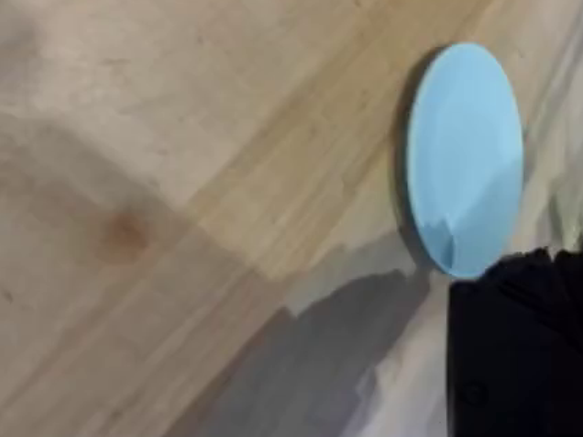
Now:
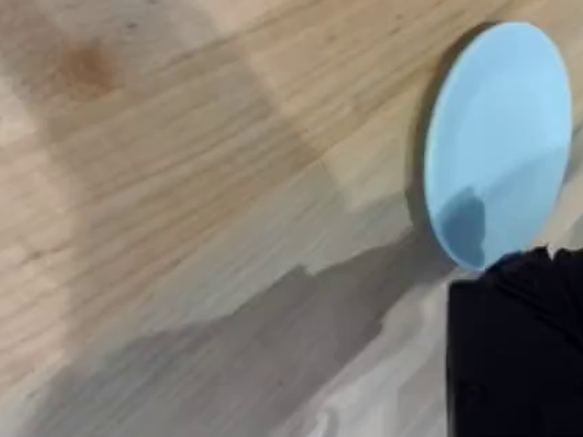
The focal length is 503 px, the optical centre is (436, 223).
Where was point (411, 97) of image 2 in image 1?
[388, 159]
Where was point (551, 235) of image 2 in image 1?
[521, 235]
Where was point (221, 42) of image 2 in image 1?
[227, 168]
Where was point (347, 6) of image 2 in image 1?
[321, 98]
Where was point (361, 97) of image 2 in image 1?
[348, 174]
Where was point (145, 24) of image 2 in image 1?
[163, 175]
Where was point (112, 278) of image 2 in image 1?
[181, 410]
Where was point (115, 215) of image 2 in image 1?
[172, 353]
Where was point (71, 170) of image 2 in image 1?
[129, 327]
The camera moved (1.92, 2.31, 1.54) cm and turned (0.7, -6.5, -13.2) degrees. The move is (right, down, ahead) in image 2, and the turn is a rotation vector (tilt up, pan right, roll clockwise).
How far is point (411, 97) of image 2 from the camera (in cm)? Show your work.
Match in image 1: (388, 159)
Lens distortion: small
With the camera's turn undone = (388, 159) rotated by (-0.7, 6.5, 13.2) degrees = (460, 163)
Disparity in y = 163 - 97 = 66 px
Pixels from centre = 163 - 223 = -60 px
Depth = (focal length * move down - pixels from centre * move ahead) / disparity = (503 * 2.31 - (-60) * 1.54) / 66 = (1161.93 - (-92.4)) / 66 = 1254.33 / 66 = 19.0 cm
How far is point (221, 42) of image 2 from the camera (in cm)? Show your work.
Match in image 1: (227, 168)
Lens distortion: small
With the camera's turn undone = (227, 168) rotated by (-0.7, 6.5, 13.2) degrees = (307, 138)
Disparity in y = 138 - 42 = 96 px
Pixels from centre = 138 - 223 = -85 px
Depth = (focal length * move down - pixels from centre * move ahead) / disparity = (503 * 2.31 - (-85) * 1.54) / 96 = (1161.93 - (-130.9)) / 96 = 1292.83 / 96 = 13.5 cm
